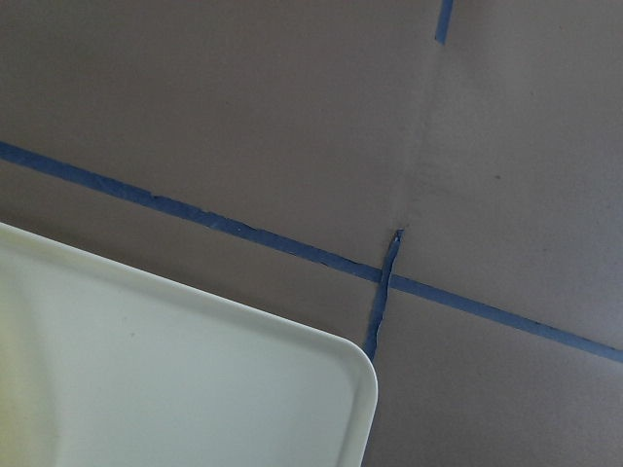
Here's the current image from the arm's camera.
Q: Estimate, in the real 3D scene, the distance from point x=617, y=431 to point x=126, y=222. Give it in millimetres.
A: About 408 mm.
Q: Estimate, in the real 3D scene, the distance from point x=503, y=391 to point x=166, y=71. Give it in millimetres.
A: About 330 mm.
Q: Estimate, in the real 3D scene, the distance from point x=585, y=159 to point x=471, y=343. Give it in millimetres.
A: About 208 mm.
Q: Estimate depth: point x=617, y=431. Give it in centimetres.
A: Somewhere near 36.5 cm.
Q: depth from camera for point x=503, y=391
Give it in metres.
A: Its depth is about 0.337 m.
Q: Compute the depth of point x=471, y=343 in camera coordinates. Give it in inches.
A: Looks like 13.2 in.
